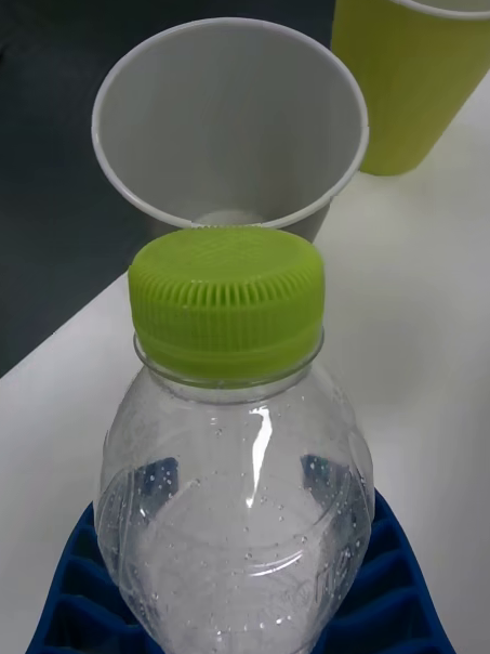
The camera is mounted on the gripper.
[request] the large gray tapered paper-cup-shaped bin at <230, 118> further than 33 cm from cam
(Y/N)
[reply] Y.
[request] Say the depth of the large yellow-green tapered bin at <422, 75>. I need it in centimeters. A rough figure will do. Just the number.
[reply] 43
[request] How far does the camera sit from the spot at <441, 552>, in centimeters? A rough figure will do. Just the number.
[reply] 43
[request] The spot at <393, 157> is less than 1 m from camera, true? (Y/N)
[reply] Y.
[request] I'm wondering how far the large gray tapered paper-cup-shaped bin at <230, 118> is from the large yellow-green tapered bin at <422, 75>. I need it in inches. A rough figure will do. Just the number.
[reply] 8
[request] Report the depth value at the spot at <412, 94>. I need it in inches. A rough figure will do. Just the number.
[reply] 18
